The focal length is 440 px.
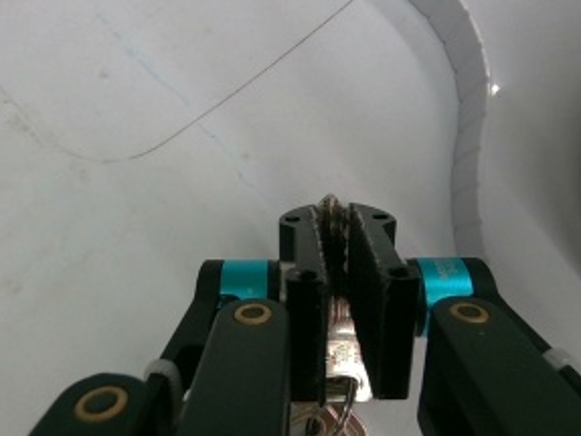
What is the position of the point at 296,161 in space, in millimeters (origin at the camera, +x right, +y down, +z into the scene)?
(2, -17, 132)

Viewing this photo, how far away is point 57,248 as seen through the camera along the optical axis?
123 mm

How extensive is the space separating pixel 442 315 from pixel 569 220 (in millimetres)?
75

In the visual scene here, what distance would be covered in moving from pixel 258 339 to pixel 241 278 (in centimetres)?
2.3

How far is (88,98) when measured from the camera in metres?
0.131

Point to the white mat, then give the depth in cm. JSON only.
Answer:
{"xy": [61, 187], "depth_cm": 12.6}

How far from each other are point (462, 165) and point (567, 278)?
4.2 centimetres

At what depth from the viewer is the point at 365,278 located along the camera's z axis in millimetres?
89

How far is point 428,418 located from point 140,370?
0.079 meters

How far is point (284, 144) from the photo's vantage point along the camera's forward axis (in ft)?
0.436

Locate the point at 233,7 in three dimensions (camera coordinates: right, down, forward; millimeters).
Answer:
(-18, -66, 139)

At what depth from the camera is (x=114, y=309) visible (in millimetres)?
122

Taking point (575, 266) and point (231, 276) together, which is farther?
point (575, 266)

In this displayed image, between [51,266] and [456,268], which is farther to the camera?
[51,266]

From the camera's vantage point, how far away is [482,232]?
0.120 meters

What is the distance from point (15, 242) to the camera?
12.3 centimetres

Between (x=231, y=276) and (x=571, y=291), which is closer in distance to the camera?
(x=231, y=276)

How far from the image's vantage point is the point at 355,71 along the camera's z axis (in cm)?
13.8
